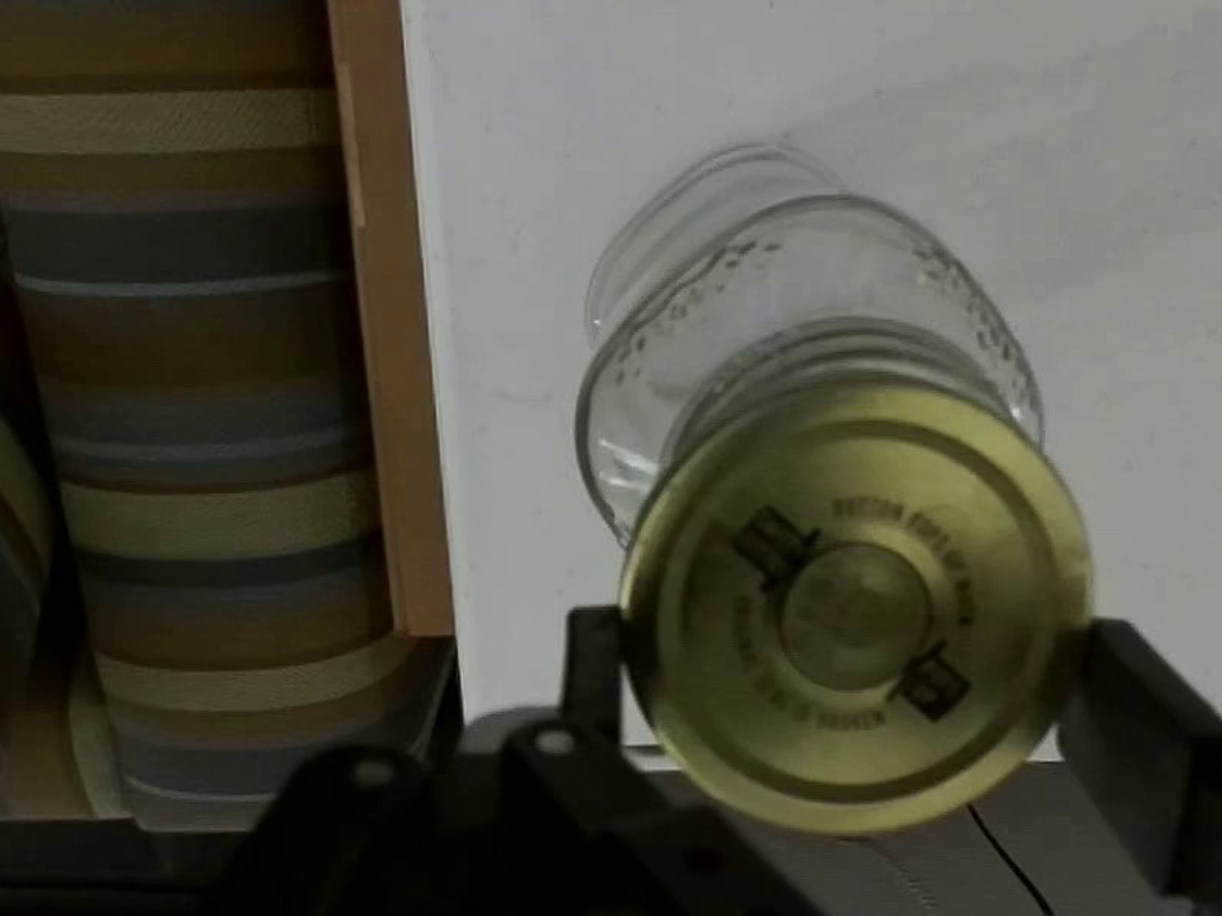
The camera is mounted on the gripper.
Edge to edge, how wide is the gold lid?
Roughly 64 mm.
